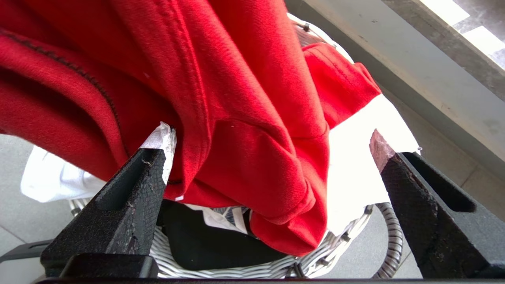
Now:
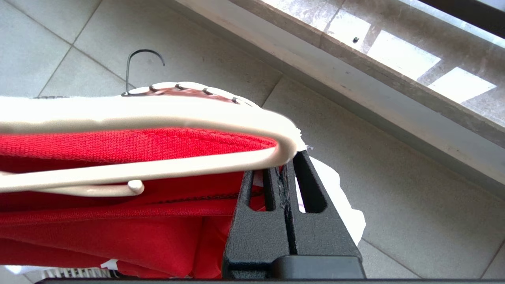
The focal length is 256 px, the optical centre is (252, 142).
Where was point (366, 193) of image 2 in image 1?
hidden
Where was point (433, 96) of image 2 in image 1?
[470, 49]
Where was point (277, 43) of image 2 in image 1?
out of view
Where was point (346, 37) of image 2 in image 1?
out of view
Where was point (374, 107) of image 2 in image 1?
[386, 61]
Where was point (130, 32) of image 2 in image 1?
out of view
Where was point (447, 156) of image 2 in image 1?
[438, 113]
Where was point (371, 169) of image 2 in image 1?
hidden
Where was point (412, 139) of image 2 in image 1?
[410, 95]
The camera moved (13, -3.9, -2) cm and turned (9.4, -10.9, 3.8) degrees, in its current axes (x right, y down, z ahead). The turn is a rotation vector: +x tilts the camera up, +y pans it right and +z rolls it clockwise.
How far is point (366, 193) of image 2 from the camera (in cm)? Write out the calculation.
In image 1: hidden, so can't triangulate
Depth by eye ≈ 59.5 cm
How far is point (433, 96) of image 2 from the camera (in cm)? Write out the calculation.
In image 1: (470, 49)
Lens distortion: small
Without the rotation = (470, 49) rotated by (-9.4, 10.9, -3.8) degrees = (548, 63)
Disparity in x = 548 − 433 = 115 px
Pixels from centre = 548 − 252 = 296 px
Depth = (focal length × move right − pixels from centre × move ahead) / disparity = (256 × 13 − 296 × (-2)) / 115 = (3328 − (-592)) / 115 = 3920 / 115 = 34.1 cm
